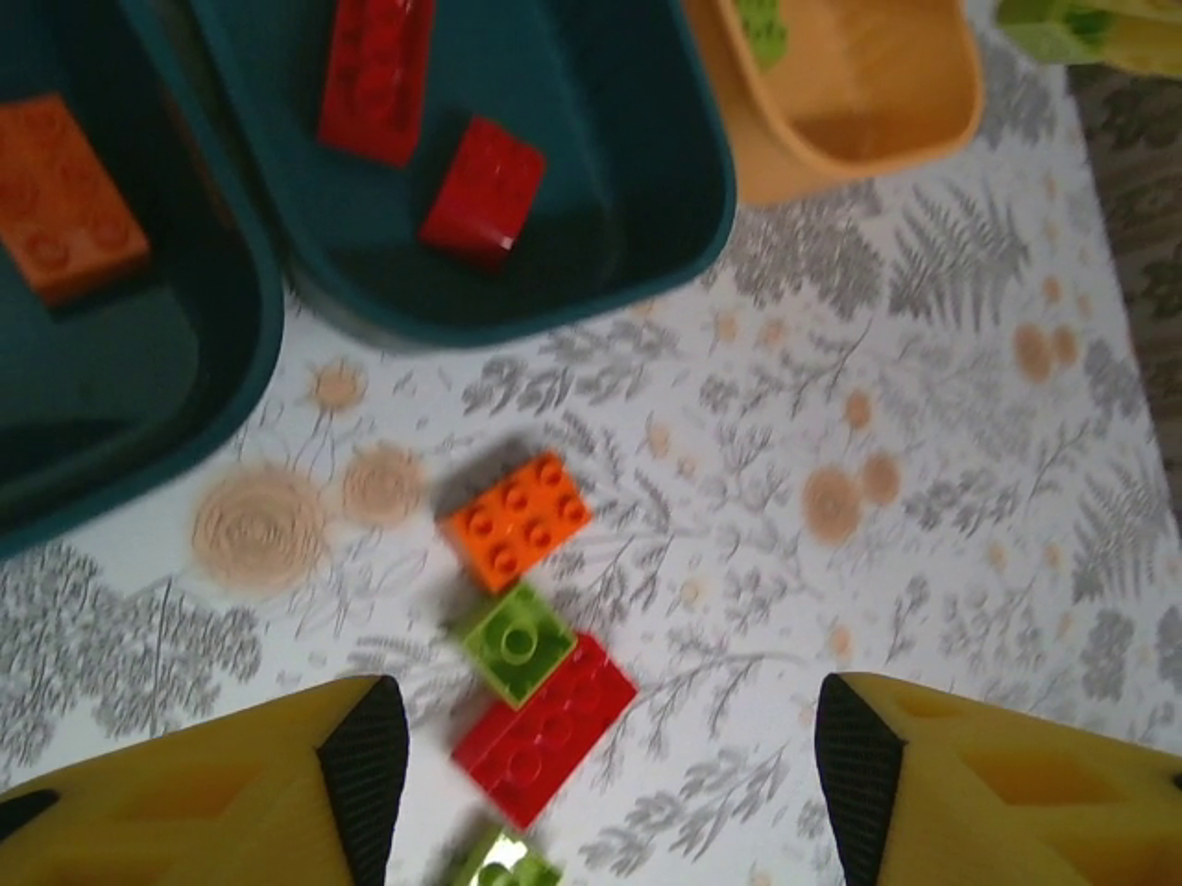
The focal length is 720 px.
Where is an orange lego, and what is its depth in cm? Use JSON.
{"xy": [530, 512], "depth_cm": 26.1}
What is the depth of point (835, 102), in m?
0.394
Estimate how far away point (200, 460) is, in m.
0.171
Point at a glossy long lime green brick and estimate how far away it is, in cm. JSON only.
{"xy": [514, 637], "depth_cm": 25.6}
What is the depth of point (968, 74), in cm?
35.6
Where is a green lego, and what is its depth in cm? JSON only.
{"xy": [1057, 32], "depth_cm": 21.9}
